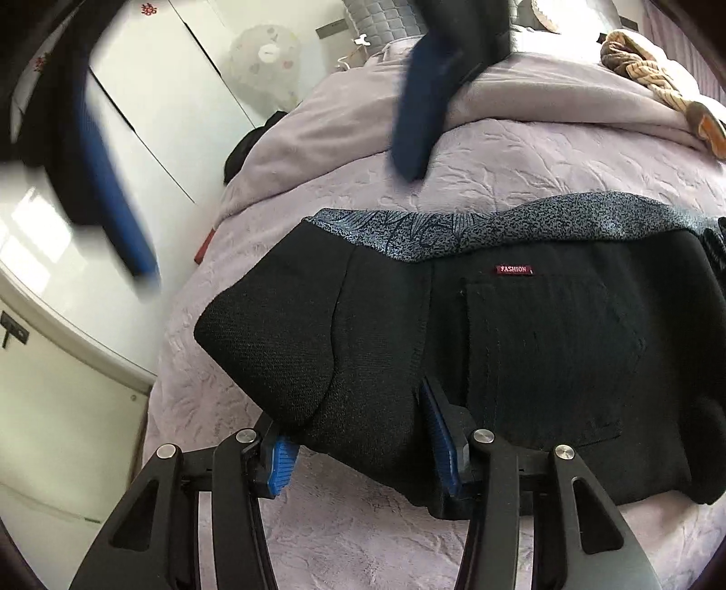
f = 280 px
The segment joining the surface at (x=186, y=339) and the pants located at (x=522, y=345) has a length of 260 millimeters.
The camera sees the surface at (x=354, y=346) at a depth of 109 millimeters.
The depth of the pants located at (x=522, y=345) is 117 millimeters.
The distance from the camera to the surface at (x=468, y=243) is 158 millimeters.
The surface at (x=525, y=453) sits 69 millimeters from the camera.
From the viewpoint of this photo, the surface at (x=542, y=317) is 121 millimeters away.
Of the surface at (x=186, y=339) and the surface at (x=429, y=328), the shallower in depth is the surface at (x=429, y=328).
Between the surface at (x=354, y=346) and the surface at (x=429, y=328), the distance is 48 millimeters.
